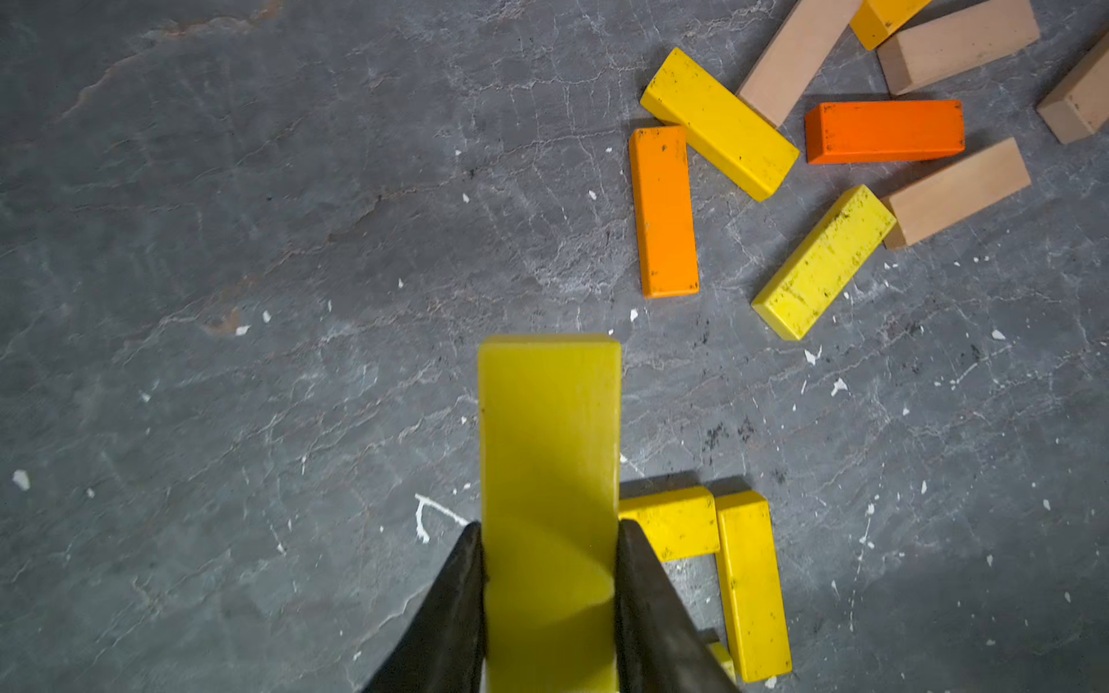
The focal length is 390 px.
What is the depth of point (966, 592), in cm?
23.8
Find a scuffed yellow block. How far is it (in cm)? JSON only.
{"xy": [745, 559], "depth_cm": 21.2}
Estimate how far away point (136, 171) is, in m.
0.206
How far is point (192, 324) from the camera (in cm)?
20.7
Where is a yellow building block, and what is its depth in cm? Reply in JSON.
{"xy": [549, 381], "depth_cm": 7.5}
